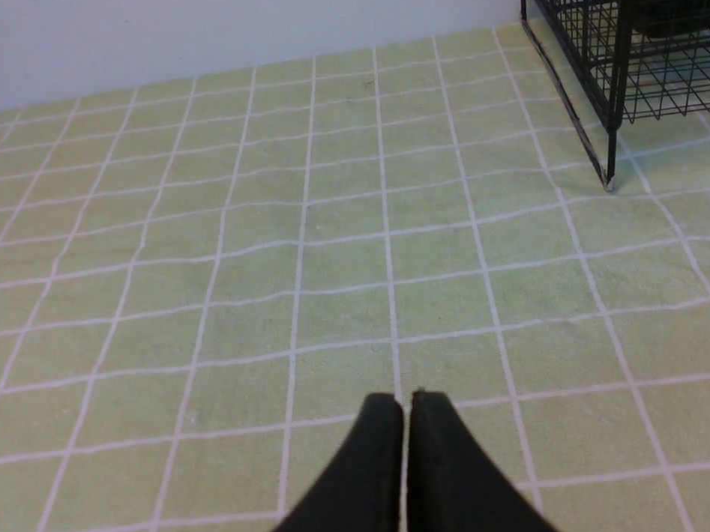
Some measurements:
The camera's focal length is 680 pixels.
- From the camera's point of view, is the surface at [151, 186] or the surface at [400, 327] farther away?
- the surface at [151, 186]
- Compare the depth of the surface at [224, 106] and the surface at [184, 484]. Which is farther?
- the surface at [224, 106]
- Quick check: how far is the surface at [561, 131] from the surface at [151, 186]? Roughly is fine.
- 262mm
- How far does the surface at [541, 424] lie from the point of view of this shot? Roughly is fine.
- 268mm
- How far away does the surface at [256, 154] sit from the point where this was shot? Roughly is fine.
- 456mm
